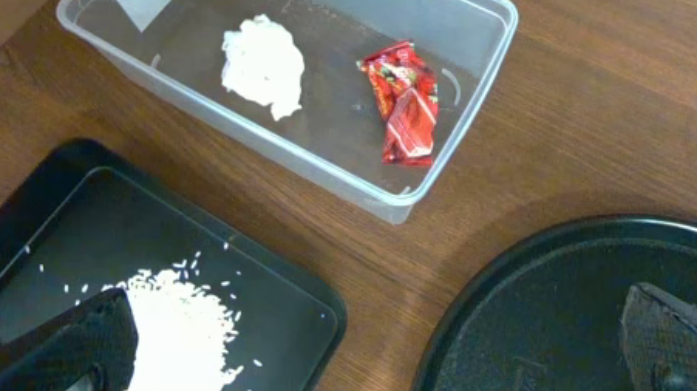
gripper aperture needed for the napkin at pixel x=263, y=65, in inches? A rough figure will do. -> approx. 3 in
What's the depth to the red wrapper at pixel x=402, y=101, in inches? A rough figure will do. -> approx. 16 in
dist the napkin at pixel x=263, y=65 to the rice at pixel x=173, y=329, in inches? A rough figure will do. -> approx. 9 in
